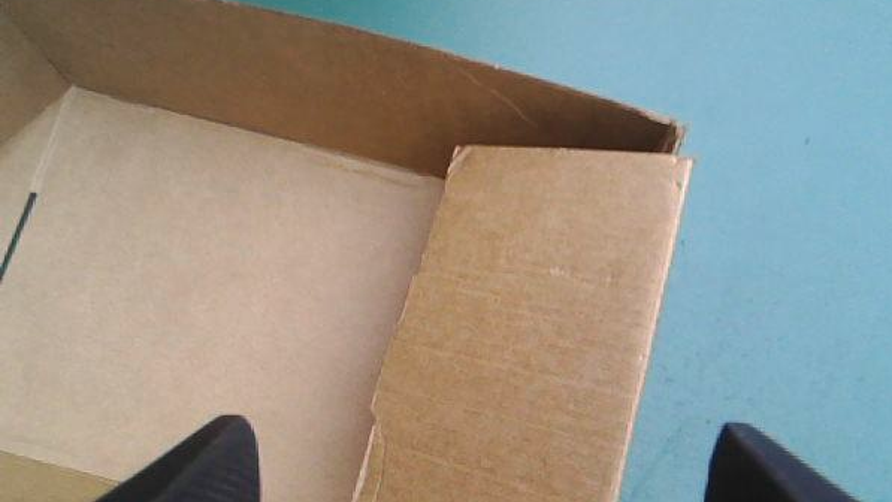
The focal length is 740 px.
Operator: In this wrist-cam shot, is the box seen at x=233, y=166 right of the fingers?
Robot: no
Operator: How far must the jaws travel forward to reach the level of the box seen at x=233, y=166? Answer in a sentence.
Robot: Moving straight along its axis, the tool tip reaches the level of the box seen at x=233, y=166 after 259mm.
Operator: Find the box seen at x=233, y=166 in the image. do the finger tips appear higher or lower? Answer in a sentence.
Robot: In the image, the finger tips appear lower than the box seen at x=233, y=166.
